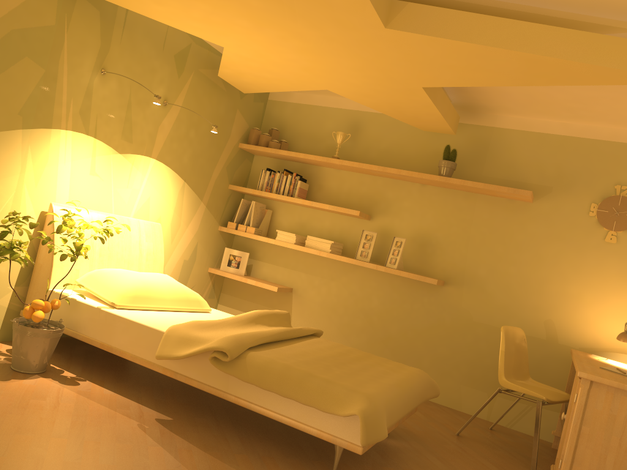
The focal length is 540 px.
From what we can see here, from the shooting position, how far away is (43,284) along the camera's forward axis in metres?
3.30

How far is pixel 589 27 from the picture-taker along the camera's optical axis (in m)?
2.72

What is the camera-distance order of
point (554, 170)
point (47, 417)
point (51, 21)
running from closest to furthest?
point (47, 417), point (51, 21), point (554, 170)

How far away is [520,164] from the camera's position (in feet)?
14.2

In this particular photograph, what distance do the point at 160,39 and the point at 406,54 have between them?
6.32ft

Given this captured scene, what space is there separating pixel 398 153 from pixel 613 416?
2745 mm

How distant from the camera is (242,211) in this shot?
5.11 metres

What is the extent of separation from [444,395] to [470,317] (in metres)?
0.66

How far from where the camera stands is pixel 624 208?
399 cm

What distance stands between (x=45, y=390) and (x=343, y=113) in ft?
11.1

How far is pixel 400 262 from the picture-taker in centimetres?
451

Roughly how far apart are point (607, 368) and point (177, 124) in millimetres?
3398

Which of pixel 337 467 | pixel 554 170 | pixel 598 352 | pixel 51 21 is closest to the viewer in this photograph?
pixel 337 467

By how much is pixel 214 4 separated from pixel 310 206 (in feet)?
7.21

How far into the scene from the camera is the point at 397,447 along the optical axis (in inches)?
122

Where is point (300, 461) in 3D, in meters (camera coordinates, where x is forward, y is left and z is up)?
(2.59, 0.06, -1.08)

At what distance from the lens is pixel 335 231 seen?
4914 mm

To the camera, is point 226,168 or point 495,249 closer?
point 495,249

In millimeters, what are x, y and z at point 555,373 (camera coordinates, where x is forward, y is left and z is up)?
(4068, -1814, -1039)

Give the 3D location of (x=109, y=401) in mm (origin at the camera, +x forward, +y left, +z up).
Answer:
(2756, 1037, -847)

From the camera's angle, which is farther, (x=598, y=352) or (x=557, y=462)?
(x=598, y=352)

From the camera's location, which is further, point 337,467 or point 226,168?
point 226,168

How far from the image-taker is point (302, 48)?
3282mm
